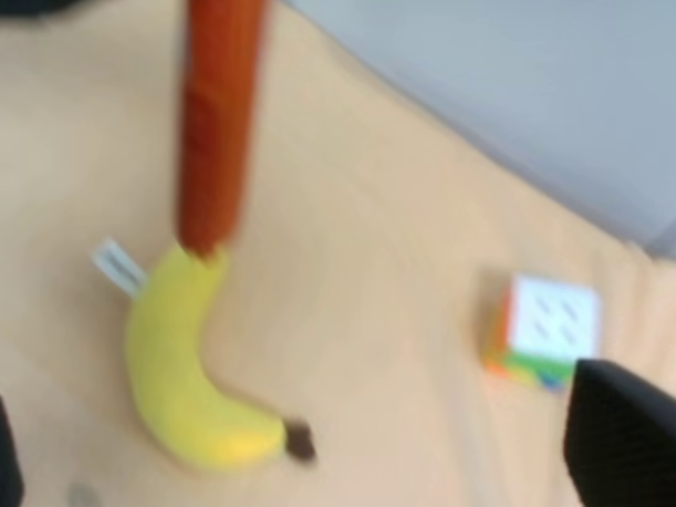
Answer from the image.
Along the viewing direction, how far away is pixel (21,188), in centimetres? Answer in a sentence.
Pixel (21,188) appears at a camera distance of 51.8 cm.
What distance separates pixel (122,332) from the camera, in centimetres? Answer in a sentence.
Pixel (122,332) is at a depth of 47.0 cm.
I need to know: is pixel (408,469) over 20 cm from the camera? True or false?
True
